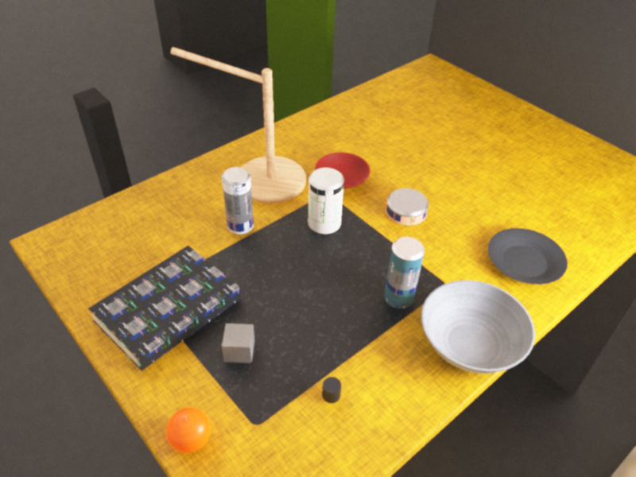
What is the distance between the plate at pixel (527, 256) and the bowl at pixel (347, 167), measured point to point?
Approximately 433mm
Distance of pixel (309, 259) from the lens?
Approximately 1122mm
Looking at this photo, is pixel (472, 438) or the bowl at pixel (347, 167) farther from where the picture was taken?
Pixel (472, 438)
At what distance from the camera does the plate at pixel (527, 256) appear?
Approximately 1137mm
From the camera's point of view, how much farther is the can at pixel (407, 207) than pixel (435, 330)?
Approximately 193mm
How far off is pixel (112, 186) from whoever took this picture?
Approximately 2224mm
Is the book at pixel (164, 306) at less than 1700mm from the camera?
Yes
What distance is there between the can at pixel (407, 207) and the book at pixel (164, 306)?
Approximately 513mm
